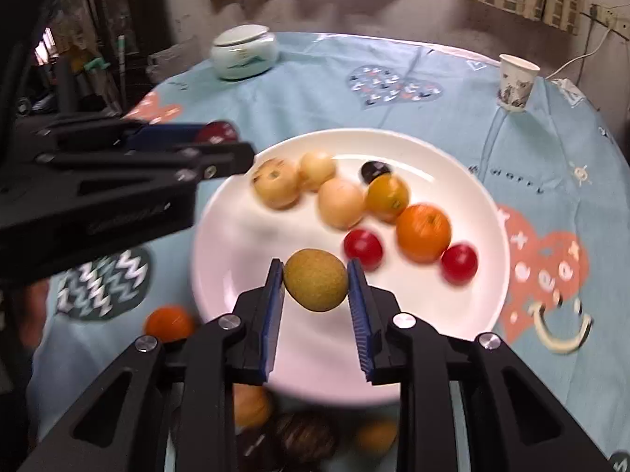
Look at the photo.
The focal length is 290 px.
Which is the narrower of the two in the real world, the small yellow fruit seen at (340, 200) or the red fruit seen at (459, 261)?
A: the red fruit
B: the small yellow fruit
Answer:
A
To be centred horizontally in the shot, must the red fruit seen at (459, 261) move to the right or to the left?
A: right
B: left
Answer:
B
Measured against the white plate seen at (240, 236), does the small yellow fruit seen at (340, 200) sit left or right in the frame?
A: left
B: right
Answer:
B
